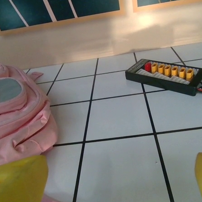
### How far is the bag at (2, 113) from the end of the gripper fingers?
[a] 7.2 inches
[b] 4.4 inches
a

